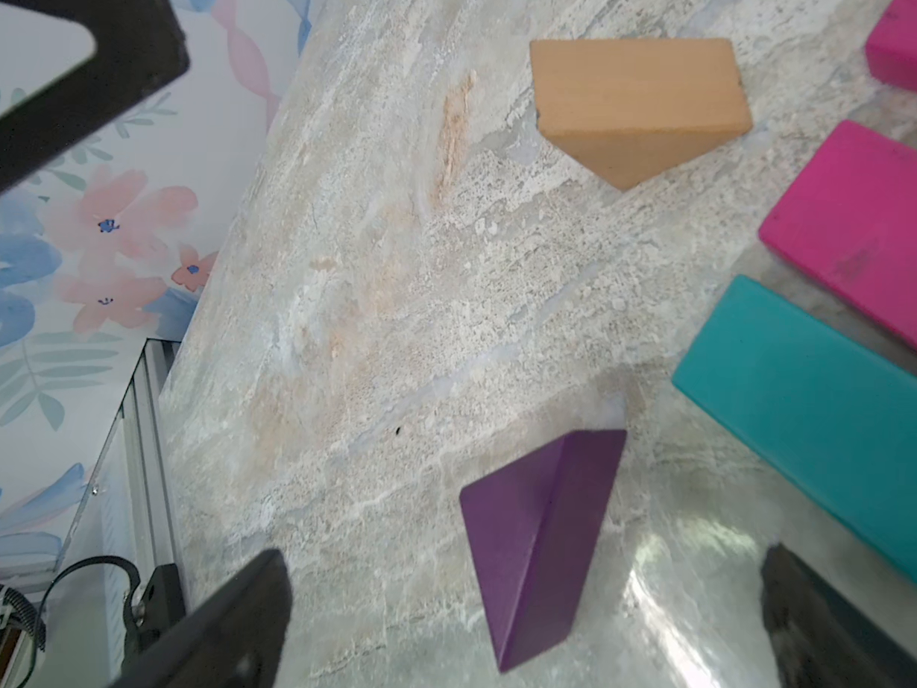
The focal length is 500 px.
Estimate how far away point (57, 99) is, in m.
0.097
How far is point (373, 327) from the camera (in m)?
0.232
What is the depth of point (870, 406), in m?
0.096
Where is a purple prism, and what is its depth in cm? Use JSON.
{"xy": [531, 510], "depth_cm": 12.2}
